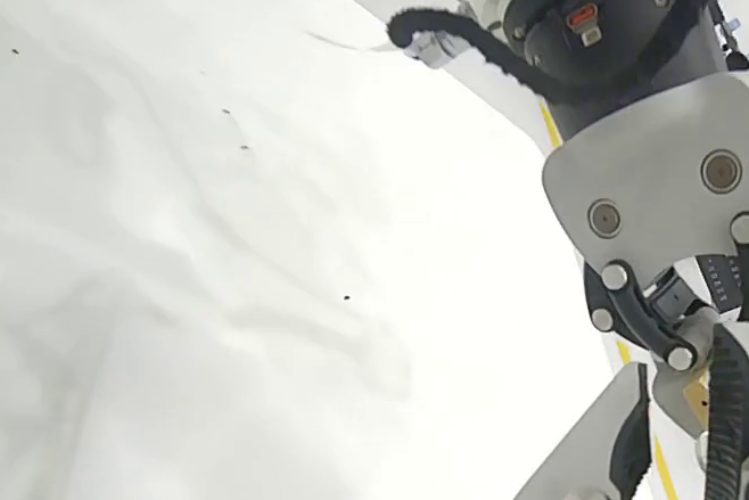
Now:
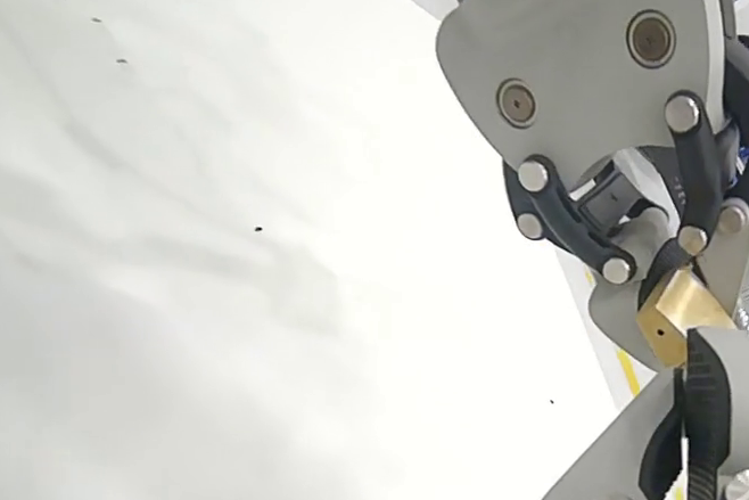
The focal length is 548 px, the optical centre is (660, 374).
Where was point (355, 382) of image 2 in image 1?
[415, 440]
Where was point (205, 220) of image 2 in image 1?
[302, 289]
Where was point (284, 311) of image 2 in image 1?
[360, 372]
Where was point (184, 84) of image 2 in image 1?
[294, 172]
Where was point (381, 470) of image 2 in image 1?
out of view
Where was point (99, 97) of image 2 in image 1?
[223, 179]
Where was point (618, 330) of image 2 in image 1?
[676, 409]
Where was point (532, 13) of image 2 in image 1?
[614, 152]
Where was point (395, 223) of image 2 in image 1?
[459, 298]
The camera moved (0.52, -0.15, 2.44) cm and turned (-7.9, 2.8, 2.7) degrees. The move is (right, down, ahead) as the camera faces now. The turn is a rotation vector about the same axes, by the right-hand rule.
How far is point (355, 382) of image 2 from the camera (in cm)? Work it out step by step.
In image 1: (415, 440)
Lens distortion: too large to triangulate
Estimated depth ≈ 28.0 cm
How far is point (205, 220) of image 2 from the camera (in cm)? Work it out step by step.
In image 1: (302, 289)
Lens distortion: too large to triangulate
Estimated depth ≈ 24.4 cm
